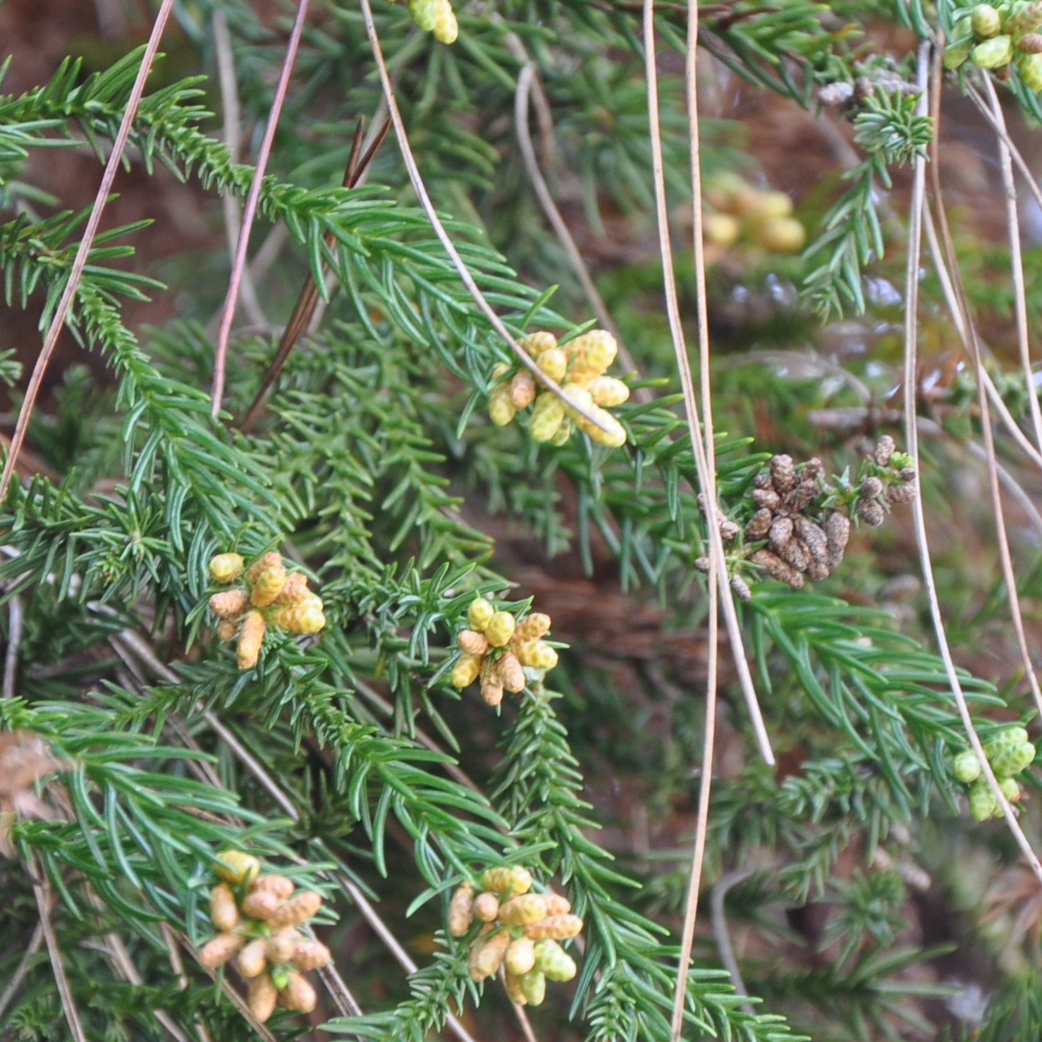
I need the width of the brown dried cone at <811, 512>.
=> 1.8 centimeters
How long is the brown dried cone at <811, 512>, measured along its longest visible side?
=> 3.0 centimeters
